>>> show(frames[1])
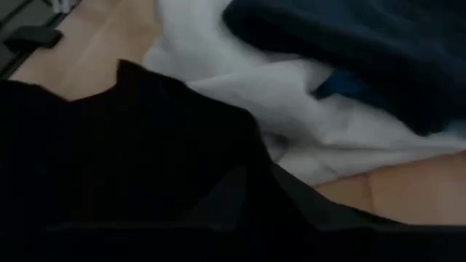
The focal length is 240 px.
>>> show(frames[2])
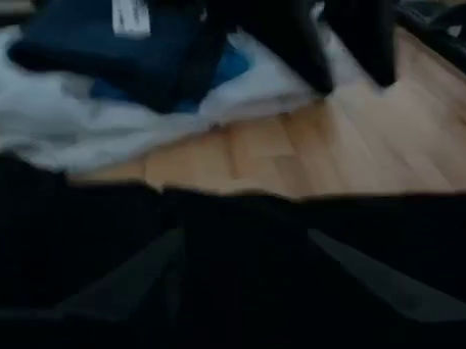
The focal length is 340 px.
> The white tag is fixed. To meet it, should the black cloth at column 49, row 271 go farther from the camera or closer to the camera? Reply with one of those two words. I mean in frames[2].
Farther.
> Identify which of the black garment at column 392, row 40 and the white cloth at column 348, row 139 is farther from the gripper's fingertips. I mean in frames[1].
The black garment.
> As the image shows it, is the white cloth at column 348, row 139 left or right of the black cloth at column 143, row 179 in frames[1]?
Right.
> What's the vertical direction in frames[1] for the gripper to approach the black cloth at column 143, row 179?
Down.
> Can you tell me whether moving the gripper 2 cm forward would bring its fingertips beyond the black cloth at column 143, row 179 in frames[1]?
No.
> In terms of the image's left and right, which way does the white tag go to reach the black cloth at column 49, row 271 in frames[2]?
Left.
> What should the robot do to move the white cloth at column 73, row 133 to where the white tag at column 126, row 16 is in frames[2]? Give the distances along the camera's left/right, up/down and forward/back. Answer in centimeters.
3.3 cm to the right / 11.7 cm up / 4.0 cm forward.
